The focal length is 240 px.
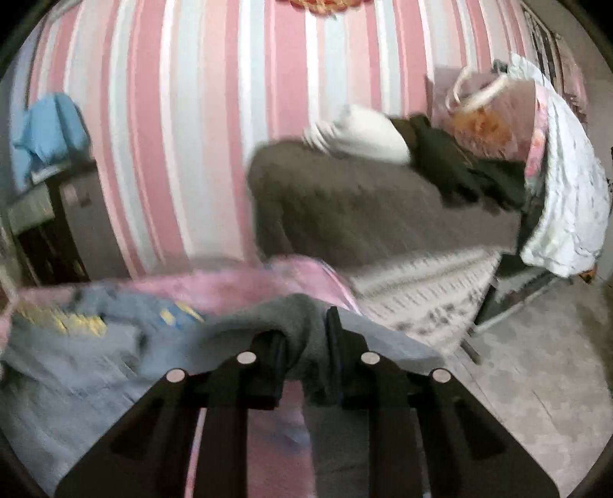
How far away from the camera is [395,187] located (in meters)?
0.413

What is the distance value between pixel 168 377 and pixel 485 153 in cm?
92.8

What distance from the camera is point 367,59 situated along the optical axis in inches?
25.92

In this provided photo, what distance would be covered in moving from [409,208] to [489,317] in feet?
3.899

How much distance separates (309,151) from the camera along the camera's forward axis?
0.603m

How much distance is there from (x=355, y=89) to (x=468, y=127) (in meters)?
0.449

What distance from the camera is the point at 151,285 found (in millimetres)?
396

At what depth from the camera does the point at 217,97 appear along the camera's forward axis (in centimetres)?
64.5

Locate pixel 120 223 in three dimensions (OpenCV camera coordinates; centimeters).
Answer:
(-79.7, -12.3, 76.8)

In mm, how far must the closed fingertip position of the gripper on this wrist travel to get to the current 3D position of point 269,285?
265

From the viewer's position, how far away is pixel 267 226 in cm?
44.4

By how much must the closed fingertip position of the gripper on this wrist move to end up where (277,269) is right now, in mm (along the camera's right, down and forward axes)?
(-56, -6, 295)

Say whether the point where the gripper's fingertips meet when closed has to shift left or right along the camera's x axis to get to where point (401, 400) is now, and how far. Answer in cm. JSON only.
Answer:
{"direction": "right", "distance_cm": 2.6}

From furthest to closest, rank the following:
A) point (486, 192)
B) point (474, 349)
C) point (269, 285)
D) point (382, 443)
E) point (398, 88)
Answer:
point (474, 349) → point (398, 88) → point (486, 192) → point (269, 285) → point (382, 443)

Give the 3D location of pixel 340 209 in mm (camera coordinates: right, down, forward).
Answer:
(57, -73, 399)

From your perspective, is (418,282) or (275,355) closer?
(275,355)

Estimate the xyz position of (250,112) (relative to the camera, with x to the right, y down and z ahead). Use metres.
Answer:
(-0.197, -0.486, 0.698)

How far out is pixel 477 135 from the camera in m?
0.596

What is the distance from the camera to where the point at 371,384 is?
0.215 feet

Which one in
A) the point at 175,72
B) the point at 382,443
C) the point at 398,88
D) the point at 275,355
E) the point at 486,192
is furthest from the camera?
the point at 398,88

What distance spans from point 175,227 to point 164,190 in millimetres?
159

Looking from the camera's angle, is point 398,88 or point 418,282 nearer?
point 418,282

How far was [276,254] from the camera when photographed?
1.504 ft

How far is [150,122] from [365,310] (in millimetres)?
942

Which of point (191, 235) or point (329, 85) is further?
point (191, 235)

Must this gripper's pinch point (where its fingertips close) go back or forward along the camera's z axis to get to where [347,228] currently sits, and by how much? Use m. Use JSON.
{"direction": "forward", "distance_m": 0.278}

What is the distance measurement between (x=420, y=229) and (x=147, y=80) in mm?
1004
